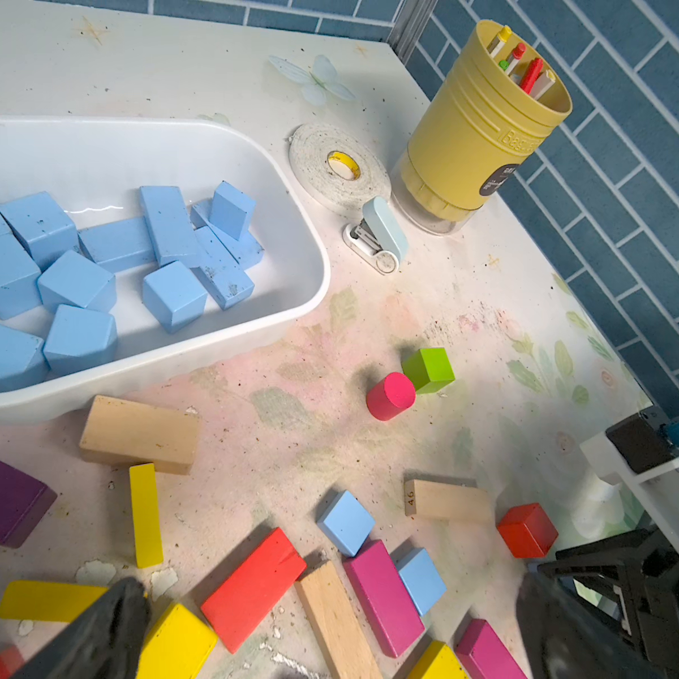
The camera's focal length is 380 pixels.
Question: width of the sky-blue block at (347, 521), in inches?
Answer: 1.2

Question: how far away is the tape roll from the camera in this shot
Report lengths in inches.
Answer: 16.9

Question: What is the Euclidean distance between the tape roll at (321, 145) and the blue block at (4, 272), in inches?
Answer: 13.0

